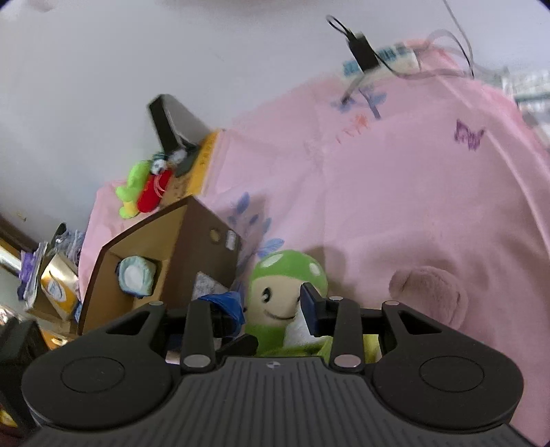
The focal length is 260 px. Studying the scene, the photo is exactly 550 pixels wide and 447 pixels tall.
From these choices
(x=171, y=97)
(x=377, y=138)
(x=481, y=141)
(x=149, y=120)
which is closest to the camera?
(x=481, y=141)

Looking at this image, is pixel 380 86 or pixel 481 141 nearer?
pixel 481 141

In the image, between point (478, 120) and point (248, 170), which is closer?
point (478, 120)

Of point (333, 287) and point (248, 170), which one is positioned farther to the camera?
point (248, 170)

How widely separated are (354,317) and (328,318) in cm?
1.7

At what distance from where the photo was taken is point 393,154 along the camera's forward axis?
301 millimetres

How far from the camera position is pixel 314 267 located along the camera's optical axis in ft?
0.751

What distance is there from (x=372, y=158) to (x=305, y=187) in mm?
103

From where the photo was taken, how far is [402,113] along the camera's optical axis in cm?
32.9

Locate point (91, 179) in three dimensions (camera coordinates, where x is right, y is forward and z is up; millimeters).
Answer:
(-736, 828, 185)

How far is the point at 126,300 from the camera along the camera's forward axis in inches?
18.28

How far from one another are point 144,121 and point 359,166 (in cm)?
62.2

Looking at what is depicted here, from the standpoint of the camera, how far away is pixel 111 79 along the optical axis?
0.509 metres

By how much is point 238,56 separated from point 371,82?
11.97 inches

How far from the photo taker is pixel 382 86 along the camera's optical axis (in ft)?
1.270

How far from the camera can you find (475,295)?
16.8 centimetres

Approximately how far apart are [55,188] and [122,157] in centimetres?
53.3

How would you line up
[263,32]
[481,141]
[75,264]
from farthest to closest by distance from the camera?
[75,264], [263,32], [481,141]

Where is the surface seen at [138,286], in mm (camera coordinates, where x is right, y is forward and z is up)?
(-272, 449, -122)

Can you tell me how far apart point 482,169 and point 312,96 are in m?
0.386

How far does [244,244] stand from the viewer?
0.375m

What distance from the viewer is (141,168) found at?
0.715 m

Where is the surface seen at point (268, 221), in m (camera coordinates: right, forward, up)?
(-0.009, 0.370, 0.006)
